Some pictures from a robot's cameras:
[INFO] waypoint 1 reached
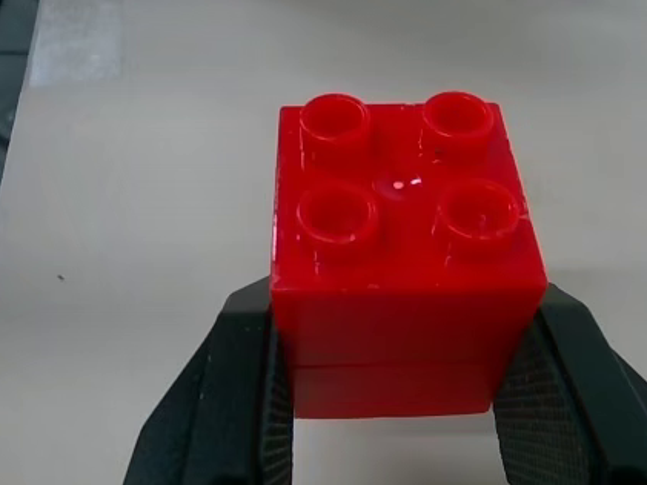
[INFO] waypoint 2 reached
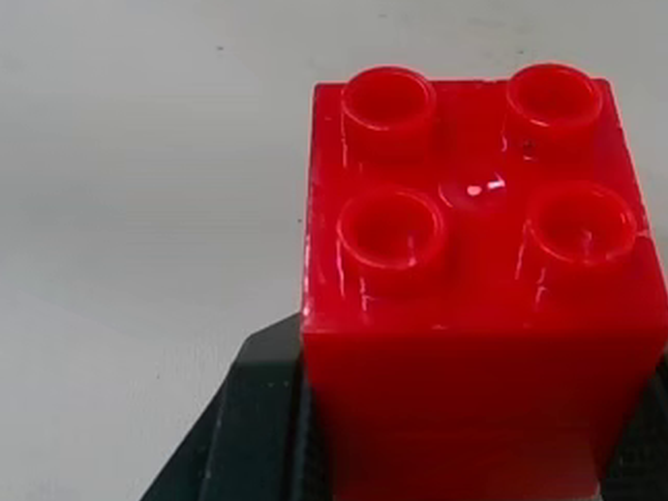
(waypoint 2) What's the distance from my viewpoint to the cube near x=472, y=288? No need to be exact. ~69 mm
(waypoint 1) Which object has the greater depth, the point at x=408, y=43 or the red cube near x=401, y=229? The point at x=408, y=43
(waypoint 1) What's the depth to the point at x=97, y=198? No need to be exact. ~161 mm
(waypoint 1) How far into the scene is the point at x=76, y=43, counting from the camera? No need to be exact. ~199 mm
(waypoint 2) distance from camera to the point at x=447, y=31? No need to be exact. ~135 mm
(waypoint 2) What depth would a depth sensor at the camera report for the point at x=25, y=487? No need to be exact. ~98 mm
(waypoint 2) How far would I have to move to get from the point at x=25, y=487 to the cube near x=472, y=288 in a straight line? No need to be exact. ~61 mm
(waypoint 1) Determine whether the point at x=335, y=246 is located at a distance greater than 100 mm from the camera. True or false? False
